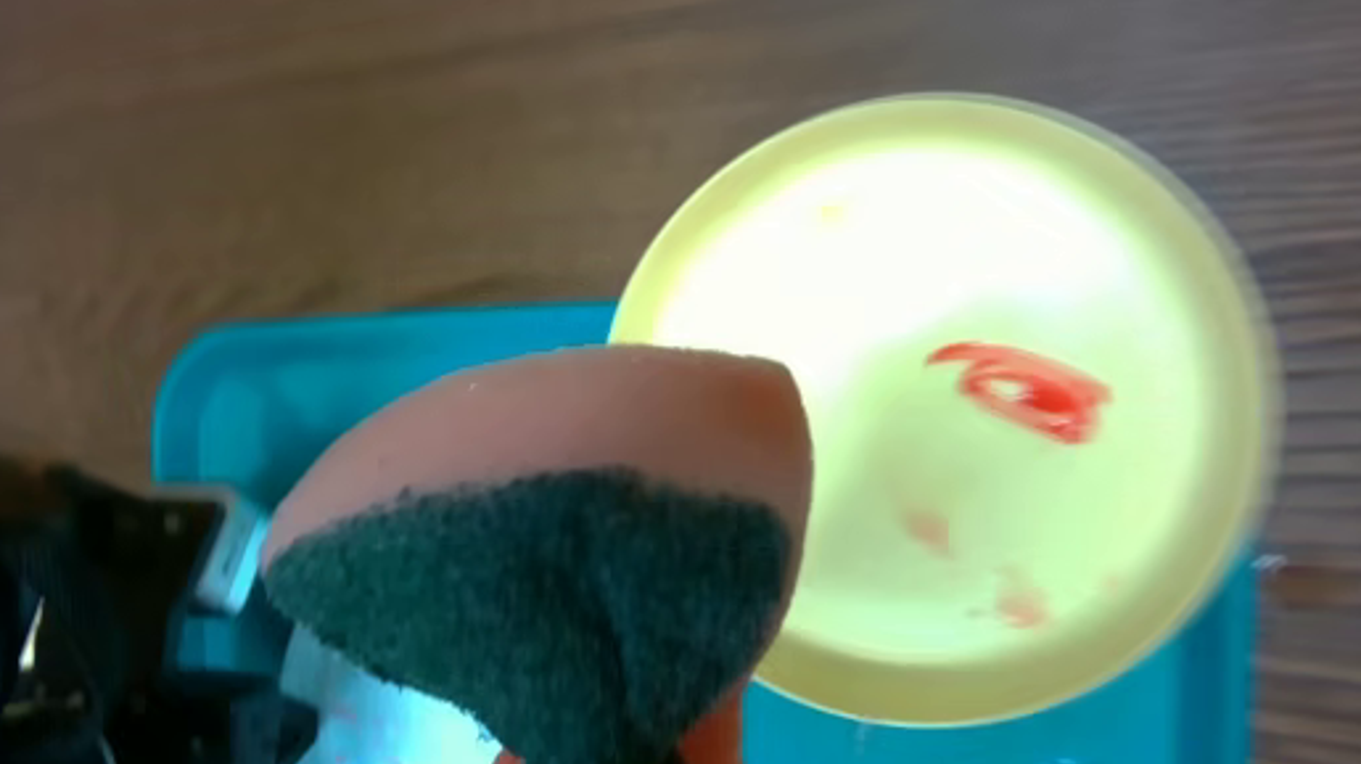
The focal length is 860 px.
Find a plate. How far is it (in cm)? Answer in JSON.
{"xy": [942, 247], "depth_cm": 25.7}
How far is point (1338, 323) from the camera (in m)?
0.24
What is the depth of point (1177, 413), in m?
0.24
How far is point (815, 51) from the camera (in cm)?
28.6
